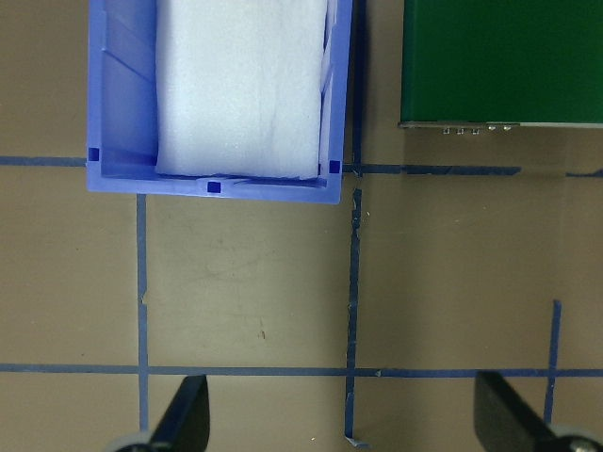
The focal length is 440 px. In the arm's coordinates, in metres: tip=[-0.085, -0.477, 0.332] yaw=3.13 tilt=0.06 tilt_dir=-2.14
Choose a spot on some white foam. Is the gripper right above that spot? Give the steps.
White foam: at (239, 61)
Going straight down, the gripper lands at: (307, 261)
Gap right in the picture ≈ -0.066 m
Gap up in the picture ≈ 0.209 m
Picture right, in the arm's axes = (cos(yaw), sin(yaw)) = (cos(3.13), sin(3.13)) = (-1.000, 0.012)
Picture up, in the arm's axes = (-sin(yaw), cos(yaw)) = (-0.012, -1.000)
Move = gap right × picture right + gap up × picture up = -0.066 × (-1.000, 0.012) + 0.209 × (-0.012, -1.000) = (0.063, -0.210) m
Target = tip + move = (-0.085, -0.477) + (0.063, -0.210) = (-0.022, -0.687) m
Distance to move = √(0.063² + (-0.210)²) = 0.219 m
Lined up (within 0.02 m)? 0.219 ≥ 0.02, so no
